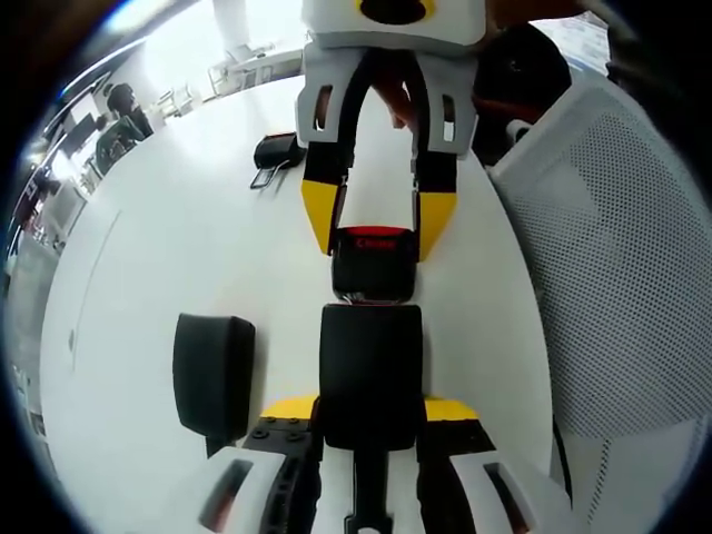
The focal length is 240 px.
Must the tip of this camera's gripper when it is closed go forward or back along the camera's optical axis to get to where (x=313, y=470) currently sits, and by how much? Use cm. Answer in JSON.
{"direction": "back", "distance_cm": 5.7}

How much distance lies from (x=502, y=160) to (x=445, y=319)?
190 mm

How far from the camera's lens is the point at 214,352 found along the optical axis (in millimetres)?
103

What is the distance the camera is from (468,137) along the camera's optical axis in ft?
0.329

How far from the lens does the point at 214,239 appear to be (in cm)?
16.9

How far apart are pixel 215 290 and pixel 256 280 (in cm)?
3.6

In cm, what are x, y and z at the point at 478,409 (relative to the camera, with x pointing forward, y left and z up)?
(11.5, -6.7, -7.5)

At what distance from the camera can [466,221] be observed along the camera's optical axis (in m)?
0.173

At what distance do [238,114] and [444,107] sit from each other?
0.401 m

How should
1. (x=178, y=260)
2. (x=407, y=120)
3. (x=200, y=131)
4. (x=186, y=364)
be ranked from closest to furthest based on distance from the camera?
1. (x=186, y=364)
2. (x=407, y=120)
3. (x=178, y=260)
4. (x=200, y=131)

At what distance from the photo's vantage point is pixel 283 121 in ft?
0.838

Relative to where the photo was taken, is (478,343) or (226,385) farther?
(478,343)

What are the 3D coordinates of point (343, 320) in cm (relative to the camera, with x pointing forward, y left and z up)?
(10.9, 1.1, -1.7)

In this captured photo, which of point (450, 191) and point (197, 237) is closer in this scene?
point (450, 191)

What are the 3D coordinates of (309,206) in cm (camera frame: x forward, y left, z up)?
(12.5, 3.2, 4.4)

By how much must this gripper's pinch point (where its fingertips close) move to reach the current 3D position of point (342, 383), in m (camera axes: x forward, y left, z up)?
(-0.017, 0.015, 0.014)

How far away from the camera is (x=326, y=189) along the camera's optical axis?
0.392ft

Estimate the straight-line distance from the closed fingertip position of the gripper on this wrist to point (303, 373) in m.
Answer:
0.043

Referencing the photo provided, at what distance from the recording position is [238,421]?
101mm

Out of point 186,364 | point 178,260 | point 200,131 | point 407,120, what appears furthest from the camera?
point 200,131

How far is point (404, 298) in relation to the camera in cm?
13.6

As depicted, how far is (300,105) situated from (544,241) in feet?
0.692

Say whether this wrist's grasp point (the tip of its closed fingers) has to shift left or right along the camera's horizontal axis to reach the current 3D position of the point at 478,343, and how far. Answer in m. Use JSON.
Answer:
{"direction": "right", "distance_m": 0.066}

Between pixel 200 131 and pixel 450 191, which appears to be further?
pixel 200 131

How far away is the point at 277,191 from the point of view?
7.45 inches

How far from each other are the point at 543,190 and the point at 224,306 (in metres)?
0.280

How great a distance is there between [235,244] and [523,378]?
0.233 m
